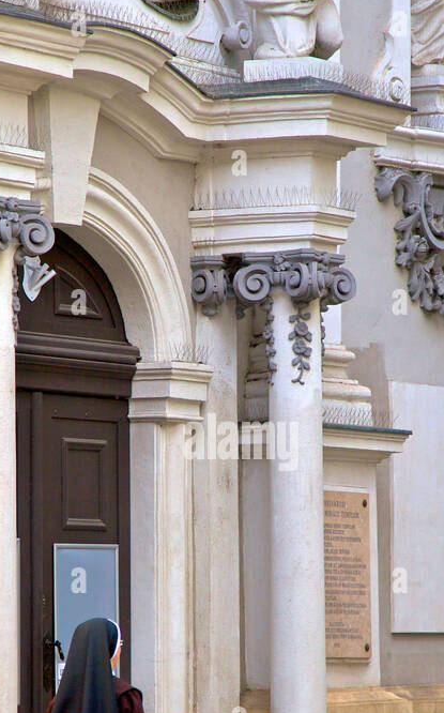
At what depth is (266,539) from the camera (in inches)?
524

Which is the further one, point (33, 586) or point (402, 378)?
point (402, 378)

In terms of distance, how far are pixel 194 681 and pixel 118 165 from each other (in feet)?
10.1

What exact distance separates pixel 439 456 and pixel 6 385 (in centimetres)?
459

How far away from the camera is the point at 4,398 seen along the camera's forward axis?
1115 cm

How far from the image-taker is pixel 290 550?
1275 centimetres

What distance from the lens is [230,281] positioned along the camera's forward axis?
43.3 feet

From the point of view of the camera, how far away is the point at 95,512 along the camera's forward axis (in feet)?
41.9

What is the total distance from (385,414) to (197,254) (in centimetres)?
212

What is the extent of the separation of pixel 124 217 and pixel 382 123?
5.43 feet

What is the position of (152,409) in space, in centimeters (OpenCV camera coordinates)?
(-41, 31, 1289)

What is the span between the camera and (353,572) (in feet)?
45.7

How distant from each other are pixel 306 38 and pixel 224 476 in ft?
8.69

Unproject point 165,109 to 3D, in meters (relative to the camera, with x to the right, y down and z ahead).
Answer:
(-0.32, -1.39, 12.46)

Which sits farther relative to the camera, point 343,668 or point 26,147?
point 343,668

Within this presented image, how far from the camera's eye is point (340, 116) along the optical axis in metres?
12.8

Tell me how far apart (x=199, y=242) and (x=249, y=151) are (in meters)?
0.62

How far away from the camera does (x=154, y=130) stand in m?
12.6

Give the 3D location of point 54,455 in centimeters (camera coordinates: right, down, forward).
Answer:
(-96, 57, 1253)

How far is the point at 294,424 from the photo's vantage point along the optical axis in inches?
506
